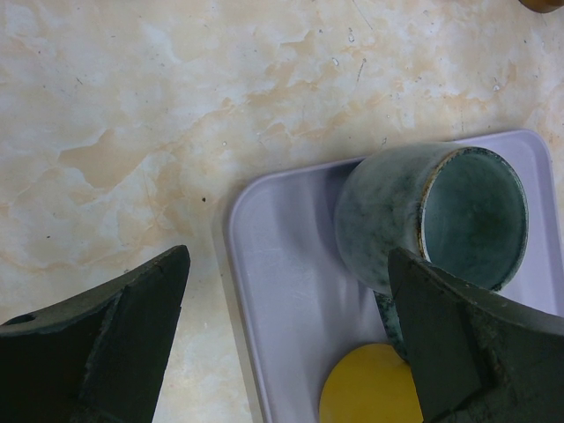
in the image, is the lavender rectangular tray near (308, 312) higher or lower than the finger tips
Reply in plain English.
In the image, the lavender rectangular tray near (308, 312) appears lower than the finger tips.

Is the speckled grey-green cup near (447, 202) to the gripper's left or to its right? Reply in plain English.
Hmm, right.

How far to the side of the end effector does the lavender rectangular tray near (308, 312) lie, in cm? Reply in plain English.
It comes to 1.4 cm to the right.

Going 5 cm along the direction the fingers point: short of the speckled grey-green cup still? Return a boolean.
true

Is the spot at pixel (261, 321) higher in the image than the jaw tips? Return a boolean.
False.

